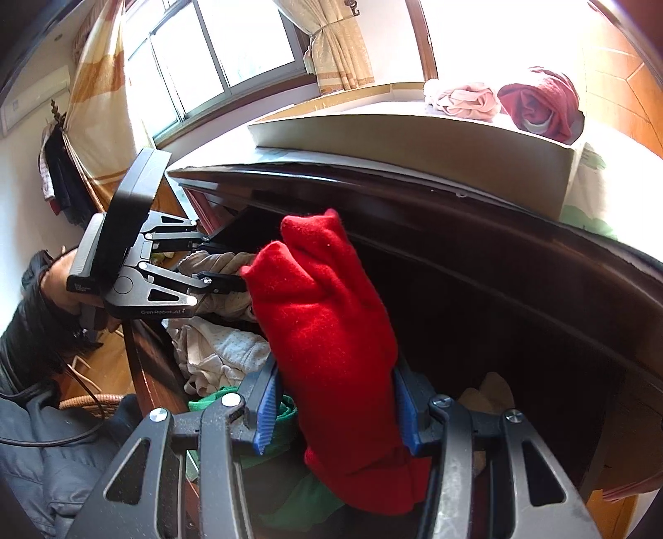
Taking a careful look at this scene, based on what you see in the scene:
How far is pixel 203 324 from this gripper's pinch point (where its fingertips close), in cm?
14.6

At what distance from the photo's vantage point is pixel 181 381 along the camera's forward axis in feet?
0.708

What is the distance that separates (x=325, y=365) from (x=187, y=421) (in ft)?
0.177

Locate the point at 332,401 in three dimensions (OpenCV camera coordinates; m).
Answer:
(-0.001, 0.042, 0.088)

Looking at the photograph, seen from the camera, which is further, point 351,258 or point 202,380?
point 202,380

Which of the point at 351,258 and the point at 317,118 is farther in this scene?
the point at 317,118

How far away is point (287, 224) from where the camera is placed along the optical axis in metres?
0.101

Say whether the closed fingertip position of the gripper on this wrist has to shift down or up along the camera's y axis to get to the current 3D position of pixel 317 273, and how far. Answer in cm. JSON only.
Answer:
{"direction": "up", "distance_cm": 4.2}

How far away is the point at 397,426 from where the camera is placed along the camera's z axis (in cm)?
8.7

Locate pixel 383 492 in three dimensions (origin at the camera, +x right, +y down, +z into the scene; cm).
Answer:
(2.2, 9.5, 8.8)

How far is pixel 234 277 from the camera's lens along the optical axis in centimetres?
19.9

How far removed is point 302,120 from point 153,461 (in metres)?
0.205

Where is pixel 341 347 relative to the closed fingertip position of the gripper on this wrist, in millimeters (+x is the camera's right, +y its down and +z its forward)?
(1, -15, -39)

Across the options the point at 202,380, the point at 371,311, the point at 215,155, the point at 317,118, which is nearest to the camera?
the point at 371,311

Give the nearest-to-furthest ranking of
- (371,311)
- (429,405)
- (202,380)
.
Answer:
(429,405)
(371,311)
(202,380)

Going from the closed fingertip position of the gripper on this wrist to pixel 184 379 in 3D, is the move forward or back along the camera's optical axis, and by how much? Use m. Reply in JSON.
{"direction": "forward", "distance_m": 0.097}

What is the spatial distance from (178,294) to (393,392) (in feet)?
0.476

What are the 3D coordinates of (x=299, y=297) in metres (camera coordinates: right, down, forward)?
(-0.013, 0.004, 0.094)

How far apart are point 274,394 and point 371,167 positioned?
0.119 metres

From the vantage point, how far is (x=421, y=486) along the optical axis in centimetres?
8.6

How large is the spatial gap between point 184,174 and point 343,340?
0.435m

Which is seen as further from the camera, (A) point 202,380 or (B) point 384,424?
(A) point 202,380

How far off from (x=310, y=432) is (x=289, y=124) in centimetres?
21.0

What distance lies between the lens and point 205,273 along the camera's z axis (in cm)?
18.6

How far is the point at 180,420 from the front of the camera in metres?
0.066

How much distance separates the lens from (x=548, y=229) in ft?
0.225

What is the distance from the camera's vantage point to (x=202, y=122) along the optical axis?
48.54 inches
